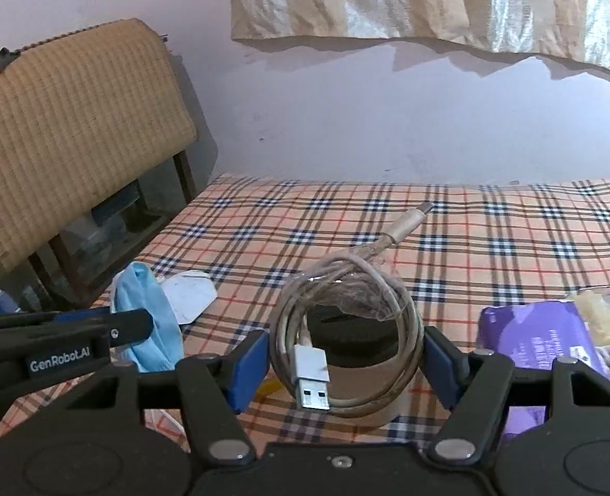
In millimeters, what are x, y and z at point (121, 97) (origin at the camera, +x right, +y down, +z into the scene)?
(-489, -389, 883)

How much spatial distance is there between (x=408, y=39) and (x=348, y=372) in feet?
3.071

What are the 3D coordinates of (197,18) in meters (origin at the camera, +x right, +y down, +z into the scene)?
(-0.360, -0.724, 1.045)

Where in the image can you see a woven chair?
(55, 130)

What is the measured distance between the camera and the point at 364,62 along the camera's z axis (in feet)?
3.192

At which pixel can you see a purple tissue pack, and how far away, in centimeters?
(542, 338), 26.4 centimeters

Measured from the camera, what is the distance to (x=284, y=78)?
1.078m

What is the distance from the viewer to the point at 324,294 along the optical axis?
0.447ft

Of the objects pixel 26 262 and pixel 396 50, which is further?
pixel 26 262

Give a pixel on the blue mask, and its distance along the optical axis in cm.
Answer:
(165, 347), 22.9 cm

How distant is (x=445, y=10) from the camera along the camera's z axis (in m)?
0.786

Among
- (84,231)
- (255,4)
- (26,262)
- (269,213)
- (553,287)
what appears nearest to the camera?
(553,287)

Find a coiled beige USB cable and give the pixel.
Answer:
(348, 322)

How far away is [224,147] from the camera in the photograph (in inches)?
50.85

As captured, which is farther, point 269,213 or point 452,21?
point 452,21

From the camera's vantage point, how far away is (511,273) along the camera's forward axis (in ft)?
1.443

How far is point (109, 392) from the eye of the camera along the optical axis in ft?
0.261

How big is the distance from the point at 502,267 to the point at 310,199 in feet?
1.140

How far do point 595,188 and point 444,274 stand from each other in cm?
39.7

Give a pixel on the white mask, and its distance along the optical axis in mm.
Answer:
(190,294), 467 mm

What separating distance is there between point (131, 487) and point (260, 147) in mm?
1255

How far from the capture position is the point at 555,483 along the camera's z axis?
0.133 ft
